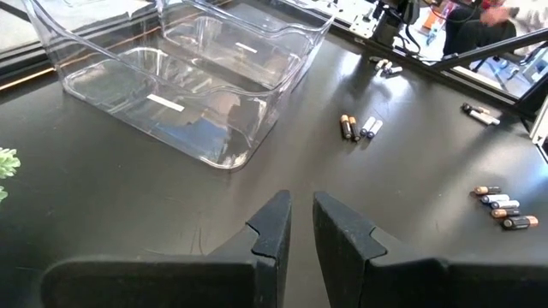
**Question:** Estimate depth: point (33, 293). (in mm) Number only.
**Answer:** 184

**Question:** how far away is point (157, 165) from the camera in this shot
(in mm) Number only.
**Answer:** 280

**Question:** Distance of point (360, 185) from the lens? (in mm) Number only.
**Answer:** 340

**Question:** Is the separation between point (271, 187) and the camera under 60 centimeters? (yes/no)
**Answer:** yes

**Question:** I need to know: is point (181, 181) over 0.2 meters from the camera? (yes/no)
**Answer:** yes

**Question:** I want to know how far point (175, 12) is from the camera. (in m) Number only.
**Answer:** 0.432

